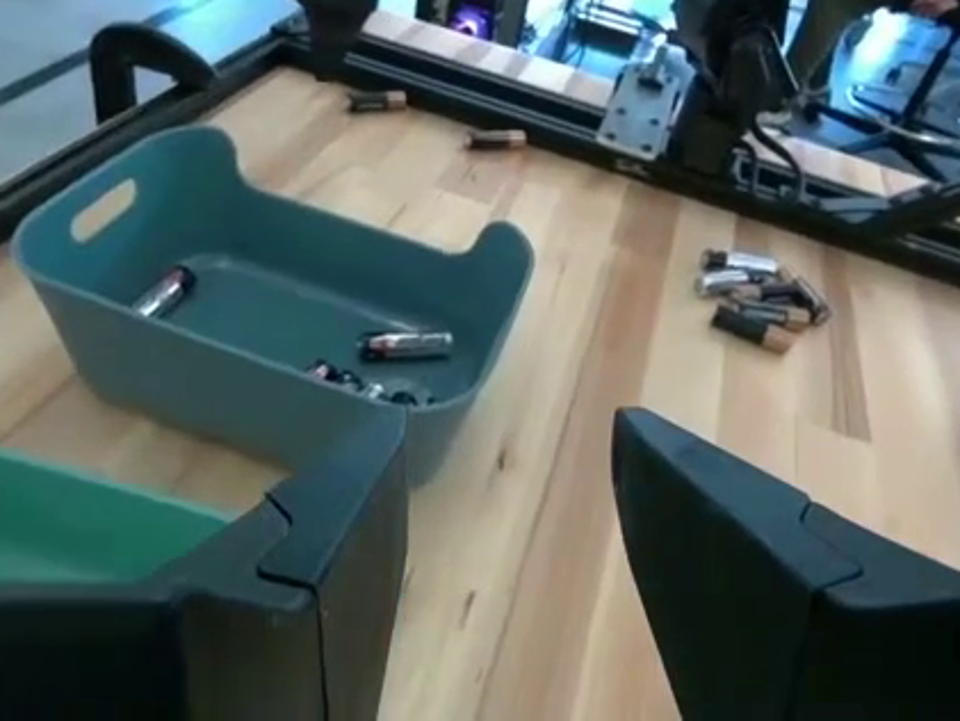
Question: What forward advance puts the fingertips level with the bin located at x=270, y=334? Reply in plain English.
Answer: I'd say 26.5 centimeters.

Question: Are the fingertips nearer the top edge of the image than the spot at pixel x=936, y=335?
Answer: No.

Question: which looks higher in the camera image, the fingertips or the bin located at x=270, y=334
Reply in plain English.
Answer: In the camera image, the bin located at x=270, y=334 appears higher than the fingertips.

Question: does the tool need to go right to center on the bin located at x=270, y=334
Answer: No.

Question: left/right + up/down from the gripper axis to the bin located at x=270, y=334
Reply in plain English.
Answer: It's 10.5 centimeters to the left and 8.6 centimeters down.

